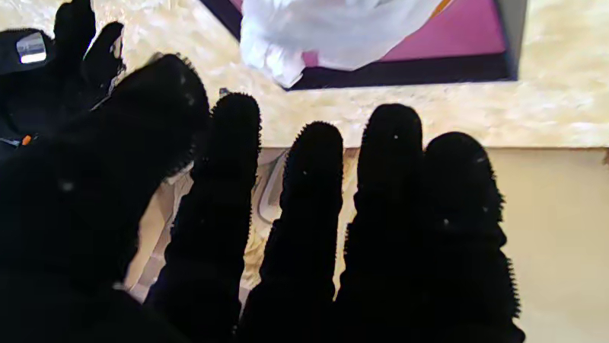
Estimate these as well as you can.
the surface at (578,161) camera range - 39.8 cm
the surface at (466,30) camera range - 20.3 cm
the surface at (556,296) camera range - 36.5 cm
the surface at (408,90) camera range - 36.0 cm
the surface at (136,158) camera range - 6.8 cm
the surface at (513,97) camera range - 33.3 cm
